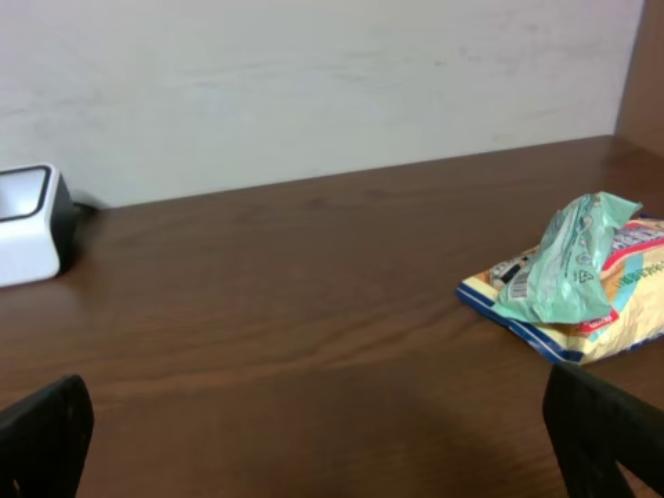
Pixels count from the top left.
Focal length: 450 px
Estimate depth: point (10, 299). (Unit: cm) A rough figure will do.
41 centimeters

What is the depth value of point (201, 20) (cm)? A rough figure will do.
48 centimeters

What's the range from the camera to point (549, 166) (cm)? A rough figure will do.
58 centimeters

